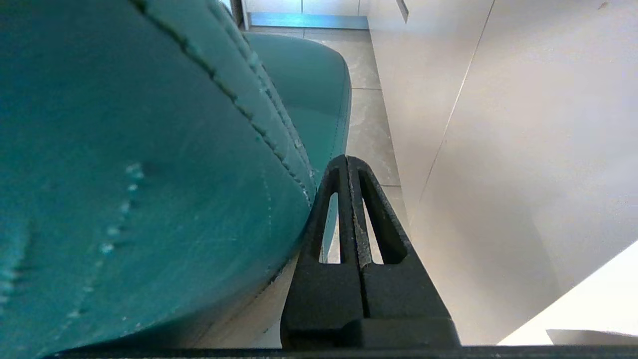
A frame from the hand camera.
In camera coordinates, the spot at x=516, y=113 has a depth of 15.0 inches.
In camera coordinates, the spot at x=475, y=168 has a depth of 19.0 inches.
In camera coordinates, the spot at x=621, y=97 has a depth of 9.5 inches.
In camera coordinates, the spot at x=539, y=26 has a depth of 13.5 inches.
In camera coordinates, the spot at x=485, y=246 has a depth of 17.4 inches.
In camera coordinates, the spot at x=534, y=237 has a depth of 13.4 inches.
